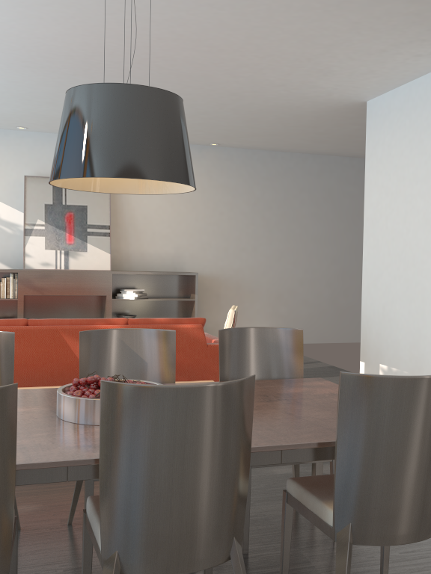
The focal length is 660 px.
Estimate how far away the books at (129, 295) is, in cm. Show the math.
Edge pixels: (116, 295), (146, 295)
Real size: about 43.1 cm
Size in pixels = 146 - 116 = 30 px
Depth = focal length * real size / size in pixels = 660 * 43.1 / 30 = 948.2 cm
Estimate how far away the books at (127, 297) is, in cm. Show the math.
Edge pixels: (115, 296), (147, 297)
Real size: about 46.3 cm
Size in pixels = sqrt((147 - 115)^2 + (297 - 296)^2) = 32 px
Depth = focal length * real size / size in pixels = 660 * 46.3 / 32 = 954.9 cm
